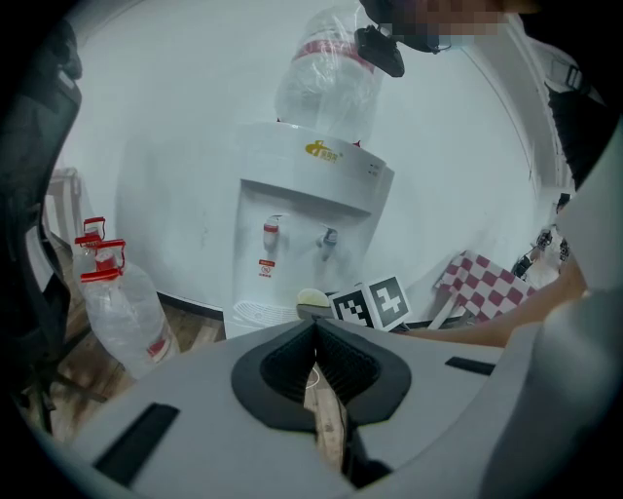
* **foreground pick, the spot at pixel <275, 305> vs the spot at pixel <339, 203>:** The spot at pixel <339, 203>
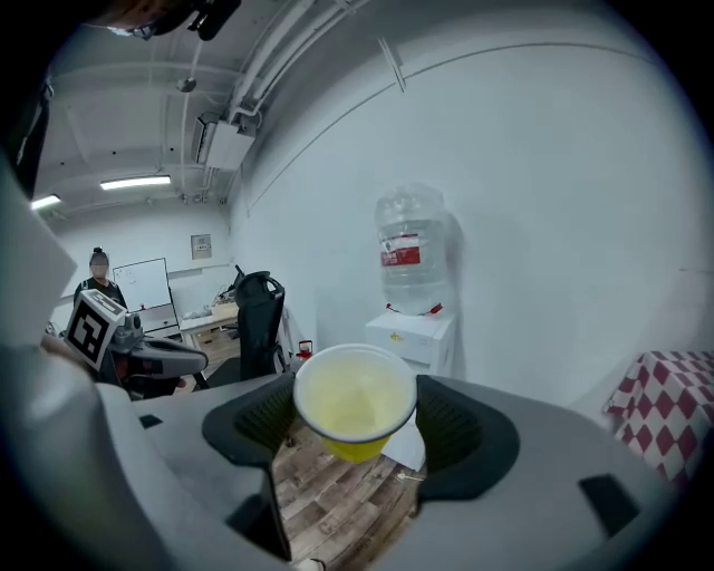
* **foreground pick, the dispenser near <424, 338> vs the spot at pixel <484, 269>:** The dispenser near <424, 338>
